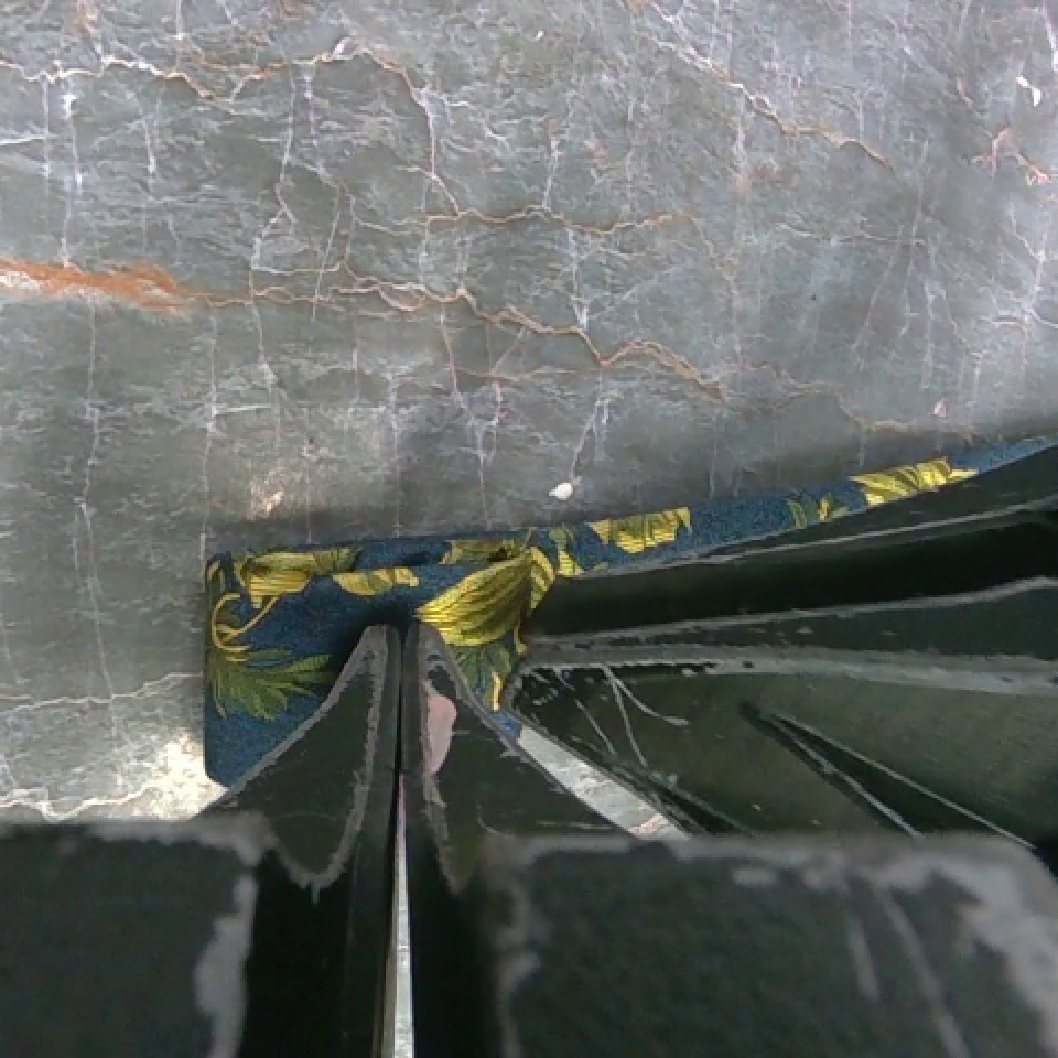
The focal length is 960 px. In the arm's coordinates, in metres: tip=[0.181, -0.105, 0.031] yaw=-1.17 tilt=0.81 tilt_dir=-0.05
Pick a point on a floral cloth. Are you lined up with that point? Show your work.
Floral cloth: pixel (298, 600)
Going straight down, the gripper lands at: (344, 613)
Error right in the picture ≈ -0.014 m
Error up in the picture ≈ 0.008 m
Picture right, in the arm's axes = (cos(yaw), sin(yaw)) = (cos(-1.17), sin(-1.17)) = (0.390, -0.921)
Picture up, in the arm's axes = (-sin(yaw), cos(yaw)) = (0.921, 0.390)
Move = error right * picture right + error up * picture up = -0.014 * (0.390, -0.921) + 0.008 * (0.921, 0.390) = (0.002, 0.016) m
Goal = tip + move = (0.181, -0.105) + (0.002, 0.016) = (0.183, -0.089) m
Length of the move = sqrt(0.002^2 + 0.016^2) = 0.016 m
Lined up (within 0.02 m)? 0.016 < 0.02, so yes
